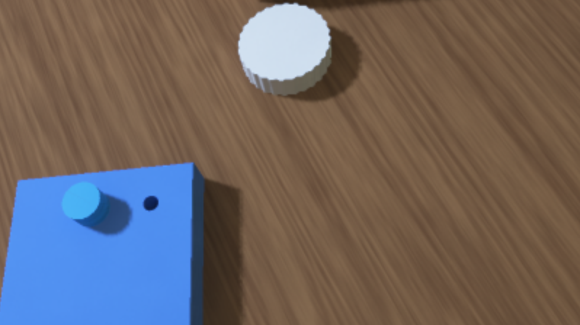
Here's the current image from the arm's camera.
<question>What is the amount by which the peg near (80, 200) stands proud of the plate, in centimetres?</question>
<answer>Approximately 1.0 centimetres</answer>
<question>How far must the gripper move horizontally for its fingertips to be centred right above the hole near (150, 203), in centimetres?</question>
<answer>Approximately 11.3 centimetres</answer>
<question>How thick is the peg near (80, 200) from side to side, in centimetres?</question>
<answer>Approximately 1.7 centimetres</answer>
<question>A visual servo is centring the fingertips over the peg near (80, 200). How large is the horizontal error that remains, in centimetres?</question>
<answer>Approximately 13.1 centimetres</answer>
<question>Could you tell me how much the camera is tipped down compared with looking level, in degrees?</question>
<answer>Approximately 63°</answer>
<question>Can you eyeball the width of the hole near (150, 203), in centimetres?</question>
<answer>Approximately 0.7 centimetres</answer>
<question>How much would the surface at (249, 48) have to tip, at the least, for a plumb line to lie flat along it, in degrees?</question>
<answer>Approximately 89°</answer>
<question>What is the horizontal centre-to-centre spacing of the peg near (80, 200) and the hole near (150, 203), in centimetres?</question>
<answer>Approximately 2.8 centimetres</answer>
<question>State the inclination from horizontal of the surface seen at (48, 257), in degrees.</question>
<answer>Approximately 0°</answer>
